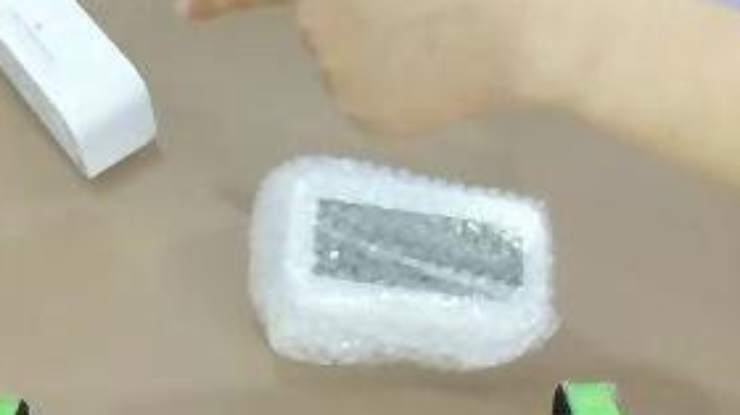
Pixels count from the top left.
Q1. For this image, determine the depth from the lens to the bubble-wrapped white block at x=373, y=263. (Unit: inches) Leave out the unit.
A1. 18.0

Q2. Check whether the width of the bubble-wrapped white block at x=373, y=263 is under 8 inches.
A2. Yes.

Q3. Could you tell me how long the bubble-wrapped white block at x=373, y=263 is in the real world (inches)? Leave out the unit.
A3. 5.9

